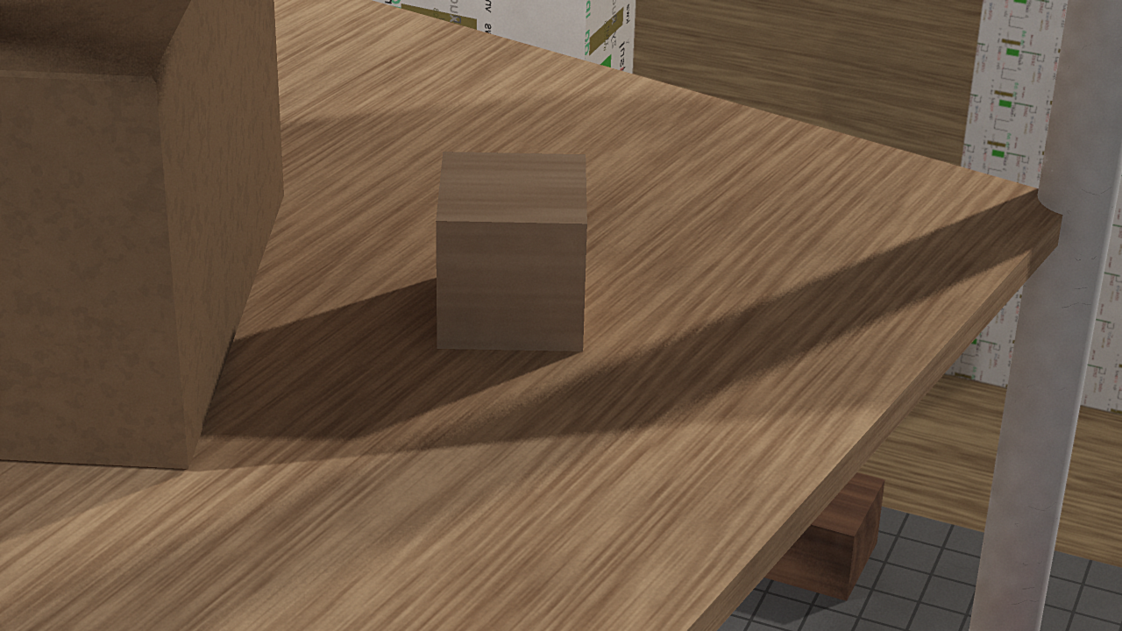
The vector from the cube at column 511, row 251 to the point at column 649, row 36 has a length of 2.82 metres.
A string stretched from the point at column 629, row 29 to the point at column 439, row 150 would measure 0.15 metres.
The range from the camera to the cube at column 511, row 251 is 0.42 metres.
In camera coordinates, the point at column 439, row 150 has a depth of 0.51 metres.
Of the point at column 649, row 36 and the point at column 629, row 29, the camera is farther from the point at column 649, row 36.
